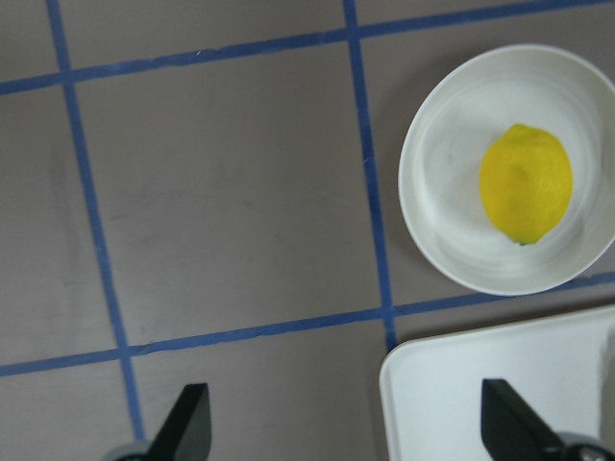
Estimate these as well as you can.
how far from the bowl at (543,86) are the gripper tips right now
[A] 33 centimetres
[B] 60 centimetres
A
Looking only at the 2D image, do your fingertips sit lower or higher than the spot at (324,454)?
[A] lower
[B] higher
B
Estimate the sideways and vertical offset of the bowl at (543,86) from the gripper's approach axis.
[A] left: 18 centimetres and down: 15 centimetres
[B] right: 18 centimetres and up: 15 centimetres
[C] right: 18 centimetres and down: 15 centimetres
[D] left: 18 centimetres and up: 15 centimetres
B
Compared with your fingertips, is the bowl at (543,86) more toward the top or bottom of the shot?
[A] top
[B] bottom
A
